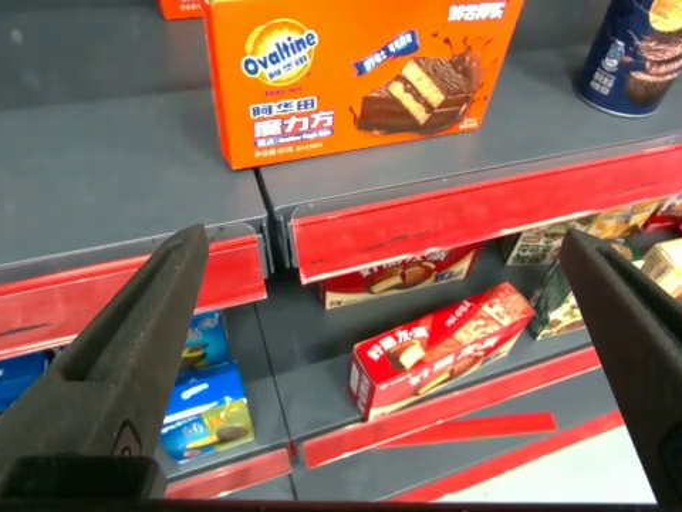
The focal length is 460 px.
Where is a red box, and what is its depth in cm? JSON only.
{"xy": [428, 353], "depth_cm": 53.6}
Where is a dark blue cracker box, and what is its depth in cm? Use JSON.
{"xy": [206, 427], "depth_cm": 49.2}
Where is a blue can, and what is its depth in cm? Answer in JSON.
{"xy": [651, 33], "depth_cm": 29.7}
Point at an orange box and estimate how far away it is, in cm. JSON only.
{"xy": [345, 76], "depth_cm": 25.1}
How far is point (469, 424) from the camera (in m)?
0.96
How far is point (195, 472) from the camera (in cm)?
53.8
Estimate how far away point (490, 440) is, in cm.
95.8
